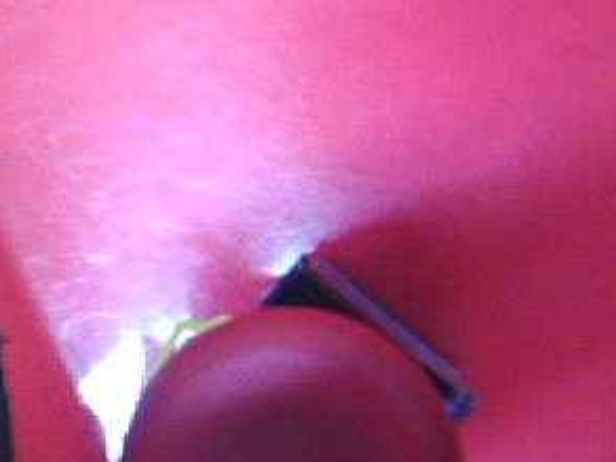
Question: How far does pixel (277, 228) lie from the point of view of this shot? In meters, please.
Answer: I'd estimate 0.192 meters.

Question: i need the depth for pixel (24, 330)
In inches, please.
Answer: I'd say 7.6 inches.

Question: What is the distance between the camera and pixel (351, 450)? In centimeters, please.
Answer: It's about 11.3 centimeters away.

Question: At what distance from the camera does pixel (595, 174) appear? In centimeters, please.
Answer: 18.7 centimeters from the camera.

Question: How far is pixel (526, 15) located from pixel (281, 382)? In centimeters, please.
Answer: Around 10.1 centimeters, point to point.

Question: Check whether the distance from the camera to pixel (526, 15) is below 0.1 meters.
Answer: No

